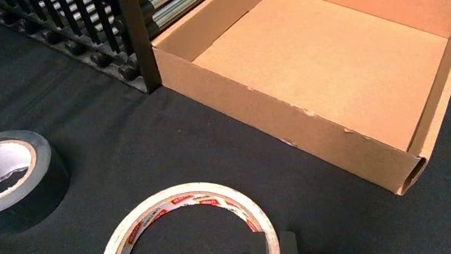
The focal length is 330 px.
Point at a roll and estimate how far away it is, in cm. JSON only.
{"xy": [31, 173], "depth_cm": 18.2}
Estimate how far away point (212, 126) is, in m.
0.237
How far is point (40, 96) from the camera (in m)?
0.256
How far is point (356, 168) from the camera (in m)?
0.207
